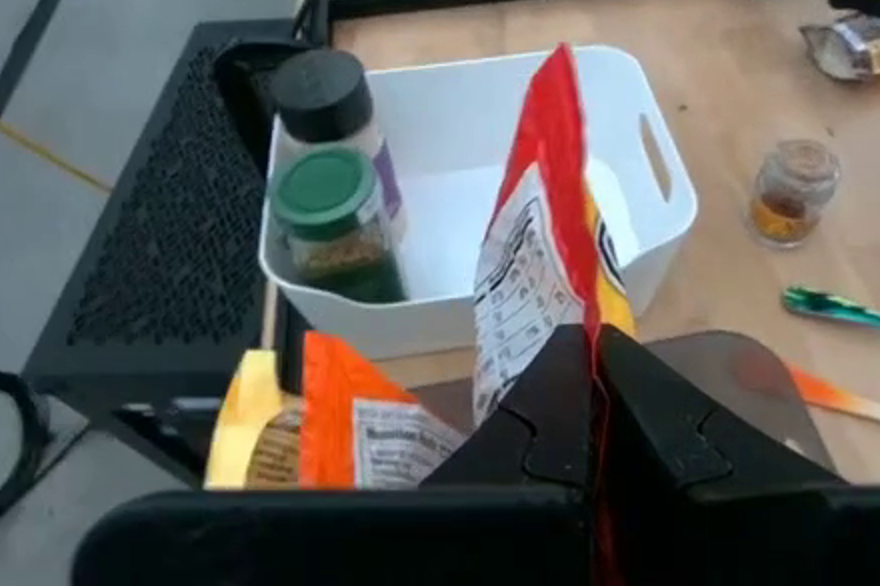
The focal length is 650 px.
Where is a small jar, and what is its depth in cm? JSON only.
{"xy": [797, 183], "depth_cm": 33.5}
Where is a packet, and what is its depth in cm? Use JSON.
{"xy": [863, 47], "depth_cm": 44.0}
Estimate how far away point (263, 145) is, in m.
0.498
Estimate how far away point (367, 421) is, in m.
0.186
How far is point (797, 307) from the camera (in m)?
0.341
